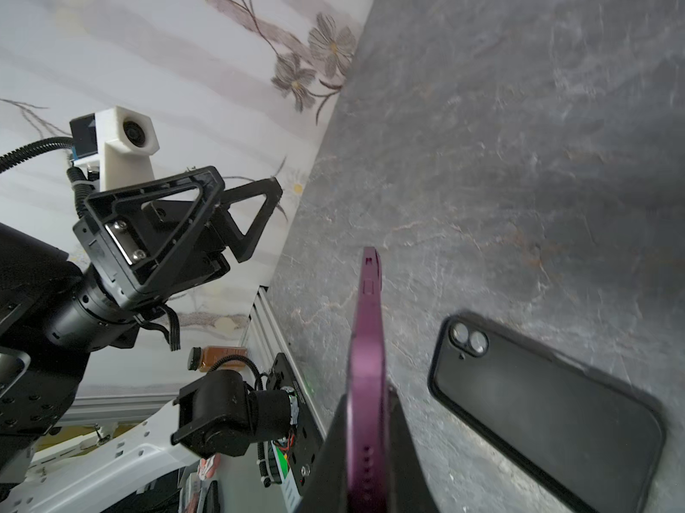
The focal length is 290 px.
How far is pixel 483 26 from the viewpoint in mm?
311

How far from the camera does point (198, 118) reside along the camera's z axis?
554 mm

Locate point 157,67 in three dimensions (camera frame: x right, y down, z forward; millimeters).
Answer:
(-306, -298, 505)

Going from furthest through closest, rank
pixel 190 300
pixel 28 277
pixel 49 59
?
pixel 190 300 → pixel 49 59 → pixel 28 277

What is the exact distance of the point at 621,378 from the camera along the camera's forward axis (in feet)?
0.539

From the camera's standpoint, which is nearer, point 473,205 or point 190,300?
point 473,205

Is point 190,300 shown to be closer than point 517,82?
No

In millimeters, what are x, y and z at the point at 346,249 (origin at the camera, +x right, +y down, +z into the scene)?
(10, -11, 446)

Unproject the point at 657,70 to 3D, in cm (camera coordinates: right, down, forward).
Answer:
(21.5, -11.9, 17.4)

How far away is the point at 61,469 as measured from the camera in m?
0.357

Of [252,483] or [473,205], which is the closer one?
[473,205]

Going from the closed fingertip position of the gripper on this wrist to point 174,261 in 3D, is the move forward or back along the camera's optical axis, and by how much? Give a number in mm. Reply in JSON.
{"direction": "forward", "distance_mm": 104}

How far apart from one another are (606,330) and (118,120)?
0.374 meters

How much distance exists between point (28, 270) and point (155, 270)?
112 millimetres

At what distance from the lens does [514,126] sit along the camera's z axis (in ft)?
0.833

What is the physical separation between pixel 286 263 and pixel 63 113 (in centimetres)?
41.0

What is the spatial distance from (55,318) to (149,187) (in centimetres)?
14.5

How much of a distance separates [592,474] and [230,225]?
319mm

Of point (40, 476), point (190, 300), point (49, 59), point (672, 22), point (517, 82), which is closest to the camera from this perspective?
point (672, 22)

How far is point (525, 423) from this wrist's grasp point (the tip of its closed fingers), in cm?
17.7

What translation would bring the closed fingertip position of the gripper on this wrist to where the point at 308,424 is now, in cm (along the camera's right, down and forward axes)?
(-5.3, 17.0, 31.9)

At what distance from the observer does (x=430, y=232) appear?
0.315 m

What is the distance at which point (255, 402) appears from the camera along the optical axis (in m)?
0.423

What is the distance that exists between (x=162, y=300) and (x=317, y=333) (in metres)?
0.259

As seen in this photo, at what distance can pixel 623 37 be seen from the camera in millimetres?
194

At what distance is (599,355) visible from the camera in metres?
0.175

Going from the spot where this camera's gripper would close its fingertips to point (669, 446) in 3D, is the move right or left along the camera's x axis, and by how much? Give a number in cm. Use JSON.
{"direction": "right", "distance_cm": 16.8}
